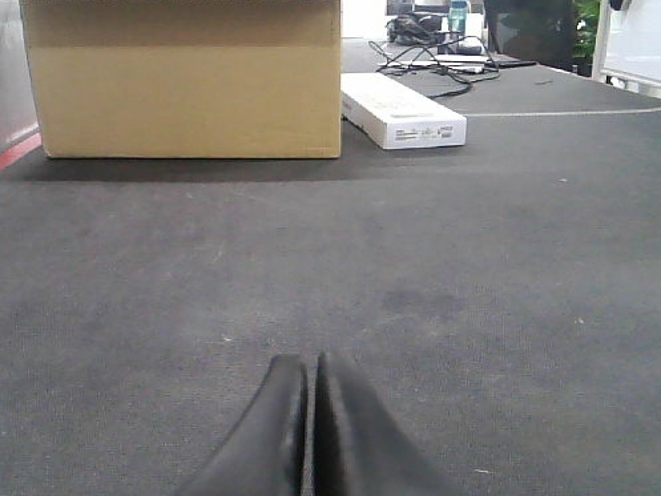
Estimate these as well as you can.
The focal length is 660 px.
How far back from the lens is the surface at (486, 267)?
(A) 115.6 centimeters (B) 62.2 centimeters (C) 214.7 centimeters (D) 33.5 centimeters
B
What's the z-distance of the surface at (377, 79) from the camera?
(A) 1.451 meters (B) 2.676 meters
A
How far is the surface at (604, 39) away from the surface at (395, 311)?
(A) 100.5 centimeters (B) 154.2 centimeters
B
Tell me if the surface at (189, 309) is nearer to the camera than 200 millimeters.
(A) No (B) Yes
A
